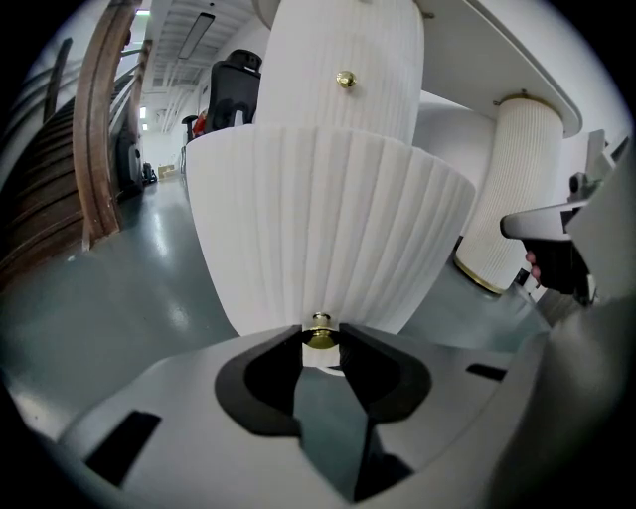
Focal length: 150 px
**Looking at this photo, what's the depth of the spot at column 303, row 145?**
5.9 centimeters

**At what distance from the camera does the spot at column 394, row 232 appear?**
8.0 centimeters

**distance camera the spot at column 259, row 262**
9.4 centimeters

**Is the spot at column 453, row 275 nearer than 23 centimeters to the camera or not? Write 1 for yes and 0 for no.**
0

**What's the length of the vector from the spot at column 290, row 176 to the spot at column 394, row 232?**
6.3 centimeters

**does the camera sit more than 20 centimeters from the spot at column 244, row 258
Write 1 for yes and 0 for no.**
0

